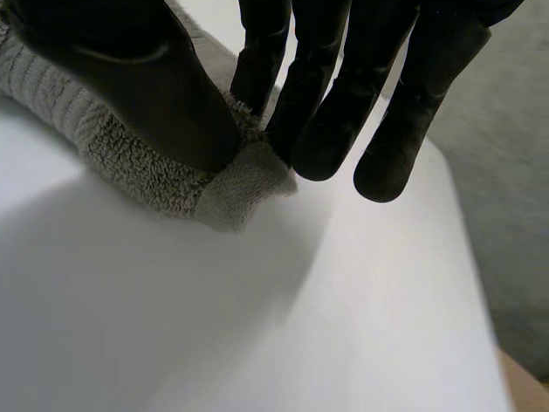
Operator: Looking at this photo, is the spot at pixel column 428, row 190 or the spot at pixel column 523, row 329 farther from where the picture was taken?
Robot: spot at pixel column 523, row 329
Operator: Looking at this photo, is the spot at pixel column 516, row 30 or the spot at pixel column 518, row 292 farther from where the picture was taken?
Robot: spot at pixel column 518, row 292
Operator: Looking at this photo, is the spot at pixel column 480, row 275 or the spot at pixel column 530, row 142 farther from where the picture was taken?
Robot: spot at pixel column 480, row 275
